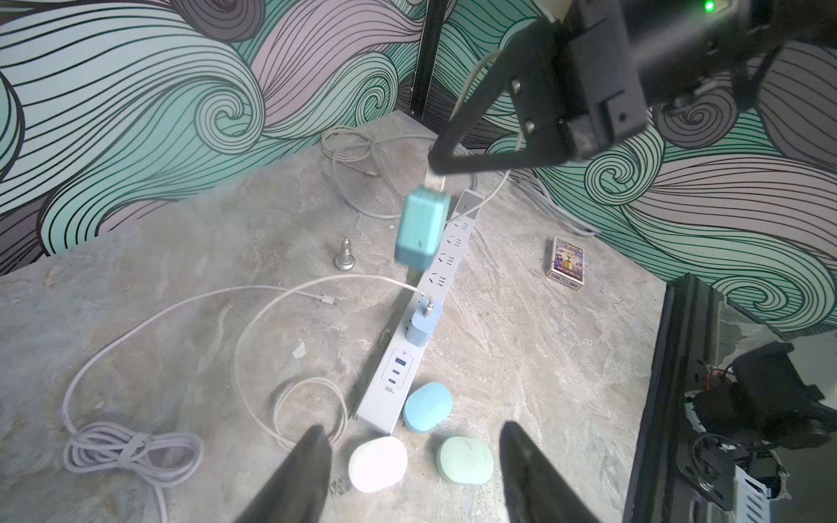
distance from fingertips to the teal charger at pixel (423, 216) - 11.4 cm.
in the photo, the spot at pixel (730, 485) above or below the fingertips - Below.
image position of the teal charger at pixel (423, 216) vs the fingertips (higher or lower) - Higher.
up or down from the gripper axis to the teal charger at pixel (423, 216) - Up.
